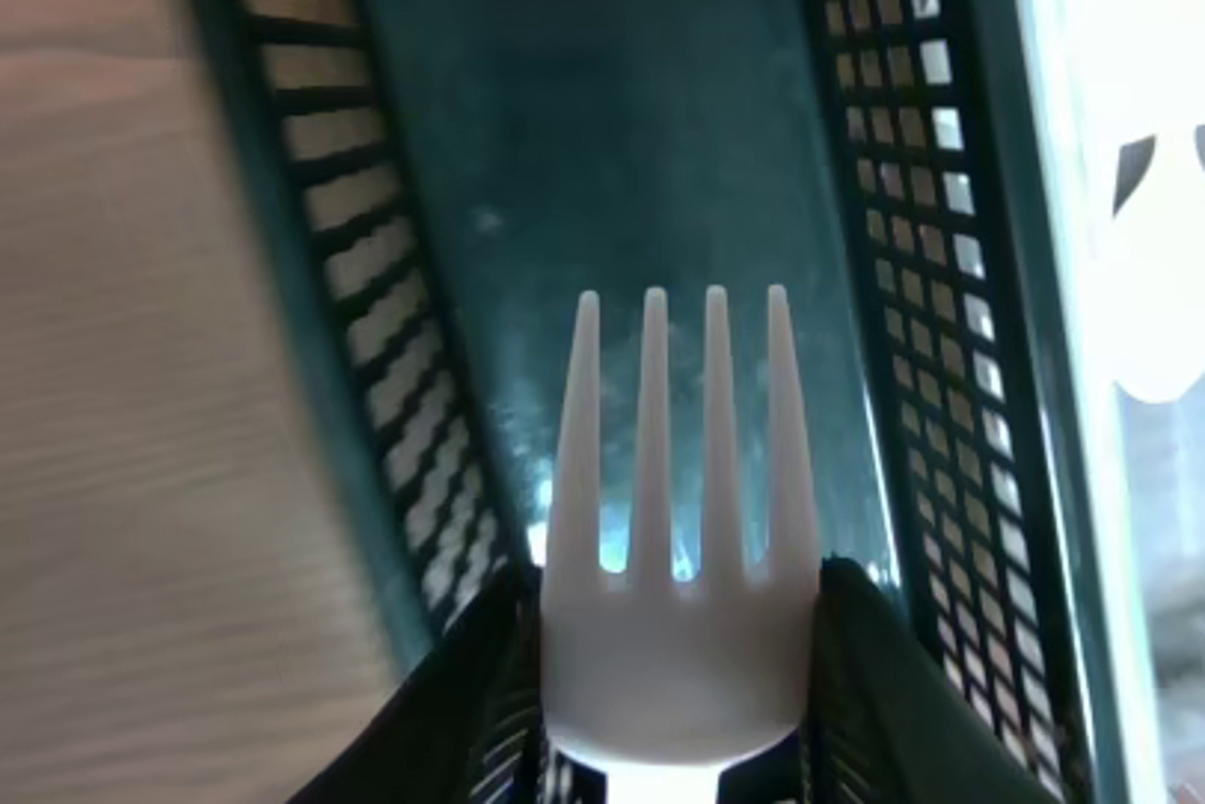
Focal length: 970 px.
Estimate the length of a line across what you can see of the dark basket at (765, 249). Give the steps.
Actual size ≈ 12.6 cm
Edges: (287, 317), (1042, 210)
Size in pixels = √((1042 - 287)² + (317 - 210)²) = 763 px
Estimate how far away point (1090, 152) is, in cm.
24.7
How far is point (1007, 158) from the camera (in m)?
0.16
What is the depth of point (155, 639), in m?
0.25
